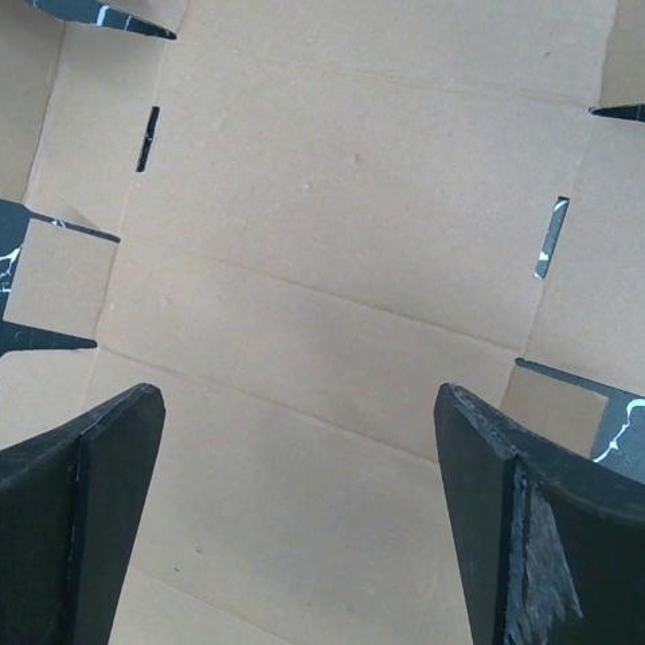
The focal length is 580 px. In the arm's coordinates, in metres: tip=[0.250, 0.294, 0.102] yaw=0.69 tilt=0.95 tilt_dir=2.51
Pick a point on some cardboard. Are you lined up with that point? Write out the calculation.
Cardboard: pixel (325, 207)
Where the gripper would land if lowered vertically: (371, 381)
Gap right in the image ~ -0.018 m
Gap up in the image ~ 0.069 m
Image right, in the arm's axes = (cos(yaw), sin(yaw)) = (cos(0.69), sin(0.69)) = (0.771, 0.637)
Image up, in the arm's axes = (-sin(yaw), cos(yaw)) = (-0.637, 0.771)
Move = gap right * image right + gap up * image up = -0.018 * (0.771, 0.637) + 0.069 * (-0.637, 0.771) = (-0.058, 0.042) m
New position = tip + move = (0.250, 0.294) + (-0.058, 0.042) = (0.192, 0.336) m
Length of the move = sqrt((-0.058)**2 + 0.042**2) = 0.072 m
Lined up (within 0.02 m)? 0.072 >= 0.02, so no
